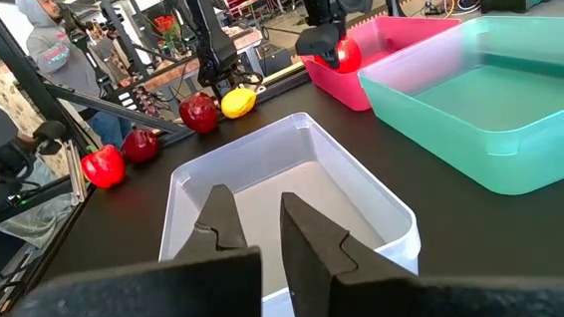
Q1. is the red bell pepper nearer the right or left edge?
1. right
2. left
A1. 2

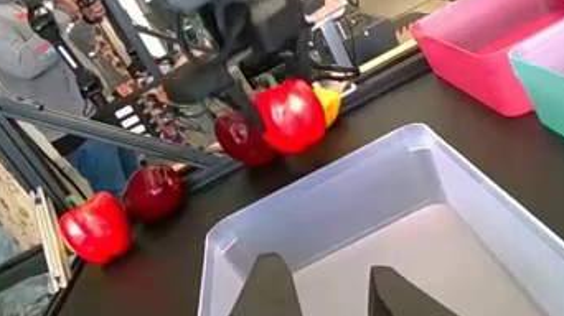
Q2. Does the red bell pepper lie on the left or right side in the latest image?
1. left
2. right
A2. 1

